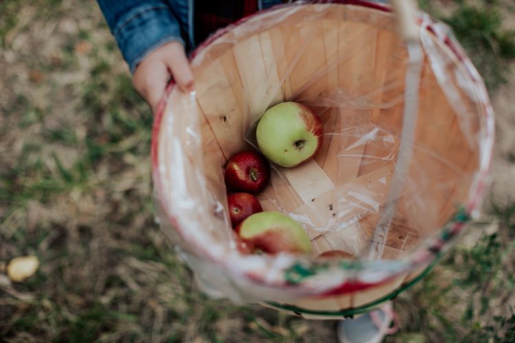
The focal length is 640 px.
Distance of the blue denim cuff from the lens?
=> Roughly 849 mm.
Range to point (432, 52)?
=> 726 mm from the camera.
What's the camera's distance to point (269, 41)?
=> Approximately 801 mm.
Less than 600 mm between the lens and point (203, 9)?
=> No.
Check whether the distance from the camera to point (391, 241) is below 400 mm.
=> No.
